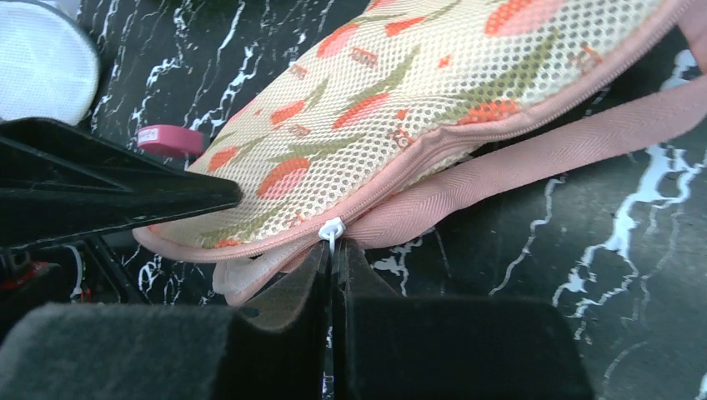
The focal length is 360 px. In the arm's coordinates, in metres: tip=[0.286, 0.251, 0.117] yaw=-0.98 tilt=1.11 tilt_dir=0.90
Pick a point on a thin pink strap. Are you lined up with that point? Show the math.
Thin pink strap: pixel (654, 118)
Going straight down, the gripper lands at: (420, 248)
Error right in the picture ≈ 0.125 m
Error up in the picture ≈ 0.059 m
Picture right, in the arm's axes = (cos(yaw), sin(yaw)) = (cos(-0.98), sin(-0.98)) = (0.557, -0.830)
Picture up, in the arm's axes = (-sin(yaw), cos(yaw)) = (0.830, 0.557)
Move = error right · picture right + error up · picture up = 0.125 · (0.557, -0.830) + 0.059 · (0.830, 0.557) = (0.119, -0.071) m
New position = tip + move = (0.286, 0.251) + (0.119, -0.071) = (0.405, 0.180) m
Distance to move = √(0.119² + (-0.071)²) = 0.139 m
Lined up (within 0.02 m)? 0.139 ≥ 0.02, so no
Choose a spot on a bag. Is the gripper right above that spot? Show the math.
Bag: pixel (440, 75)
Going straight down, the gripper lands at: (420, 248)
Error right in the picture ≈ 0.045 m
Error up in the picture ≈ 0.066 m
Picture right, in the arm's axes = (cos(yaw), sin(yaw)) = (cos(-0.98), sin(-0.98)) = (0.557, -0.830)
Picture up, in the arm's axes = (-sin(yaw), cos(yaw)) = (0.830, 0.557)
Move = error right · picture right + error up · picture up = 0.045 · (0.557, -0.830) + 0.066 · (0.830, 0.557) = (0.080, -0.001) m
New position = tip + move = (0.286, 0.251) + (0.080, -0.001) = (0.366, 0.250) m
Distance to move = √(0.080² + (-0.001)²) = 0.080 m
Lined up (within 0.02 m)? 0.080 ≥ 0.02, so no
